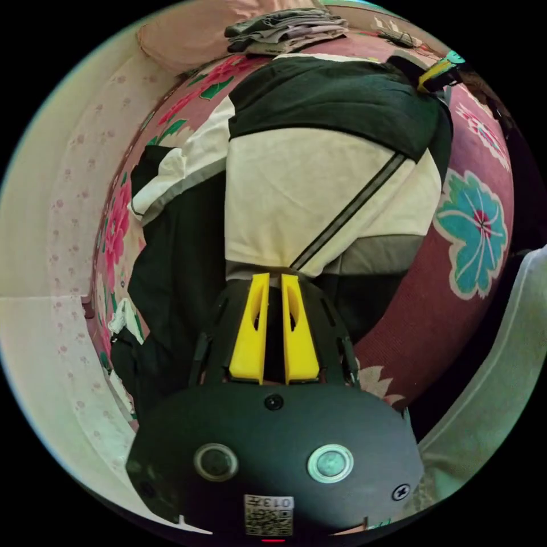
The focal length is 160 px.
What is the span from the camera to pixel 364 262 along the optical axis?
0.384ft

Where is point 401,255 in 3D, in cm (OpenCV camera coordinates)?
(10.2, -1.9, 10.6)

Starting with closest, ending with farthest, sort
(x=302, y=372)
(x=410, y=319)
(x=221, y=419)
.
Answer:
(x=221, y=419) → (x=302, y=372) → (x=410, y=319)

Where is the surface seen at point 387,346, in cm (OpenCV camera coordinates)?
(12.2, 7.4, 14.2)

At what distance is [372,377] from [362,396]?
0.147m

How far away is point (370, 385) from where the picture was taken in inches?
5.74

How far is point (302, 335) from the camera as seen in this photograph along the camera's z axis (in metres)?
0.077

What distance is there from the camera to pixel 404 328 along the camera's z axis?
136mm

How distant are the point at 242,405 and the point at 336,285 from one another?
0.359 feet

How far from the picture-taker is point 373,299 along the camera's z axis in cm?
11.8

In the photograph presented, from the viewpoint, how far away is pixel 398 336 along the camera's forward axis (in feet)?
0.451

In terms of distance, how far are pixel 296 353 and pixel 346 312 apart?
0.243 feet

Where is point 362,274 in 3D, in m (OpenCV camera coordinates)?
(0.069, -0.003, 0.119)

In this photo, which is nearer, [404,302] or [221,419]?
[221,419]

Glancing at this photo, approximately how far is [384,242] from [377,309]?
2.16 inches

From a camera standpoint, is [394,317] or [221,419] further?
[394,317]

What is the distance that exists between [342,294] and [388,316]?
72 mm

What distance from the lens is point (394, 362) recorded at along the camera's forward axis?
0.452ft

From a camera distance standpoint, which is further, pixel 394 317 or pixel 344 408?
pixel 394 317

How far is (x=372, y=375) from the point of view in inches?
5.73

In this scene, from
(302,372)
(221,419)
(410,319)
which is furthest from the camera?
(410,319)

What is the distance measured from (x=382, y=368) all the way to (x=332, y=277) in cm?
12.9

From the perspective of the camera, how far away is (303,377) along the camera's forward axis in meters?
0.060
